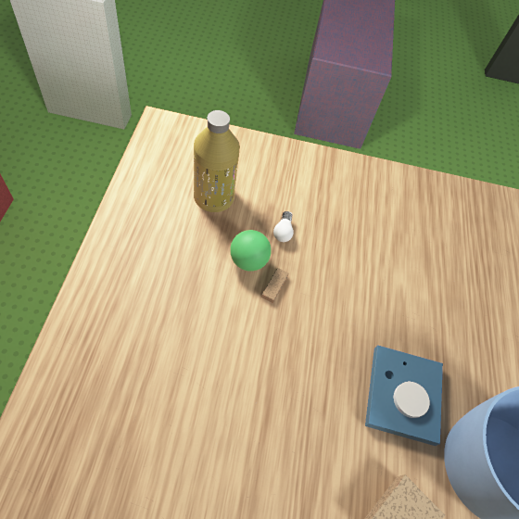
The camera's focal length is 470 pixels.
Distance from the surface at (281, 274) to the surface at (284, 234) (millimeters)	63 mm
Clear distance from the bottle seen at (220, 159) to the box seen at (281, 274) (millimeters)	135 mm
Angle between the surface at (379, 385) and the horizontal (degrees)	0°
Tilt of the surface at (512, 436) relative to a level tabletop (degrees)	0°
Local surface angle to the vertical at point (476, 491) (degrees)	3°
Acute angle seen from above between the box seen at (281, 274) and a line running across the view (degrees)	63°
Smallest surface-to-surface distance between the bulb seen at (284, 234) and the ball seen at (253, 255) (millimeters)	26 mm
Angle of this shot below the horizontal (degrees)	58°
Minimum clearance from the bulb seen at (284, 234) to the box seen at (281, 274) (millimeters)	47 mm
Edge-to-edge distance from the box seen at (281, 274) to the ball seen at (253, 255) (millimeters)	18 mm
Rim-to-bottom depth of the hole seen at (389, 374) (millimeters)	8 mm
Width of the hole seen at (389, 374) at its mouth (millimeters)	12 mm
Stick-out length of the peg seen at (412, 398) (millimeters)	7 mm
